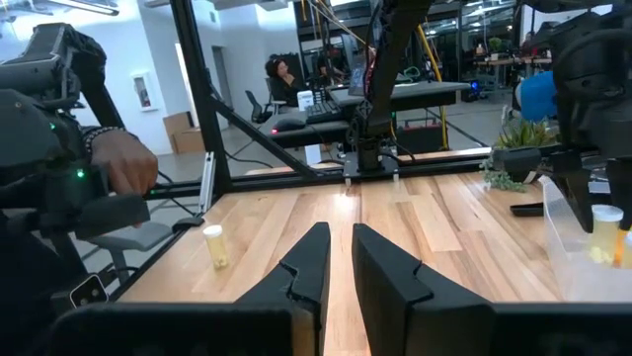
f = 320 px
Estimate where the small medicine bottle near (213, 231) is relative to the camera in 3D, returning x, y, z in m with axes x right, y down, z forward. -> [-0.145, 0.075, 0.463]
